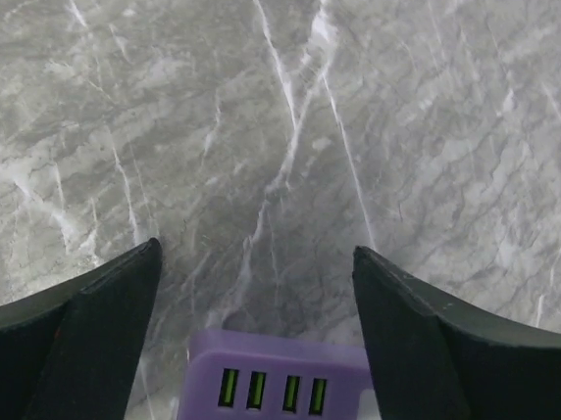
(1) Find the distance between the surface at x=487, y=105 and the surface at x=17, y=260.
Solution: 22.4 cm
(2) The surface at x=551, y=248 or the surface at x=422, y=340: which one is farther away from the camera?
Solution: the surface at x=551, y=248
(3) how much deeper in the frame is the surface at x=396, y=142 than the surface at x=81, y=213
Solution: 3.4 cm
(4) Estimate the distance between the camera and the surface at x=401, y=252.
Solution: 17.7 cm
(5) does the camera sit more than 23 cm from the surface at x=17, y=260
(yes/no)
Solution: no
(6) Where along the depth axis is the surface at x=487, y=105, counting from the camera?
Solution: 19.6 cm
